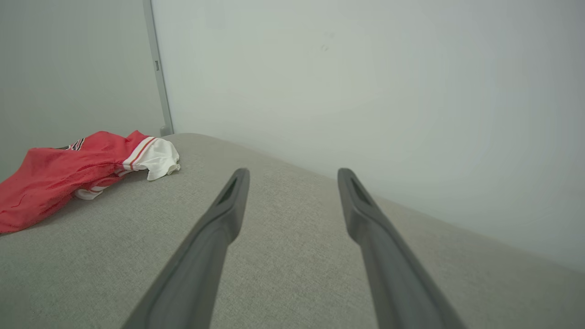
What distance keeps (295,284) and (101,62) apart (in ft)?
3.040

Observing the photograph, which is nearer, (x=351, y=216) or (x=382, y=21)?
(x=351, y=216)

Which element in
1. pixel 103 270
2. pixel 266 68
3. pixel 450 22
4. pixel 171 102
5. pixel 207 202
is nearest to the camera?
pixel 103 270

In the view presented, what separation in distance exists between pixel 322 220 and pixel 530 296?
0.277m

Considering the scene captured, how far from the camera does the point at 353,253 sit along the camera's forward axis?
0.967 ft

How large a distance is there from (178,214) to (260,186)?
144 millimetres

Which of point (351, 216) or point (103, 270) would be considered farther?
point (103, 270)

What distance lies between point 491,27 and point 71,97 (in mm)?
1102

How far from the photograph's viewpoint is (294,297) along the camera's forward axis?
0.780 ft

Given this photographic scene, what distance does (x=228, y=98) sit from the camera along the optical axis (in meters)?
0.768

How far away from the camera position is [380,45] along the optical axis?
0.475 m

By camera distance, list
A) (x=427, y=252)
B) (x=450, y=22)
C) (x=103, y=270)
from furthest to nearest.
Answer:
1. (x=450, y=22)
2. (x=427, y=252)
3. (x=103, y=270)

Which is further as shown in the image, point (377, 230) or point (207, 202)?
point (207, 202)

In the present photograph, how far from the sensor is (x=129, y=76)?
811mm

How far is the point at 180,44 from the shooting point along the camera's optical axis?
0.799 meters

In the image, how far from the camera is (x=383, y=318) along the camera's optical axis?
0.060m

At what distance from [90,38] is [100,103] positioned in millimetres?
207

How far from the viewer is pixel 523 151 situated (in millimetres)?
408

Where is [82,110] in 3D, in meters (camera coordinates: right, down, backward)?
(-0.698, -0.169, -0.719)

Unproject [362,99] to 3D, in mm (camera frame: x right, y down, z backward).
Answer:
(170, -148, -534)

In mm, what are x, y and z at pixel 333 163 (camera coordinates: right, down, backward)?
(120, 6, -635)

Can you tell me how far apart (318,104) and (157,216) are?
1.469 ft

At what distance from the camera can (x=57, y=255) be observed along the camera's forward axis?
0.265 metres
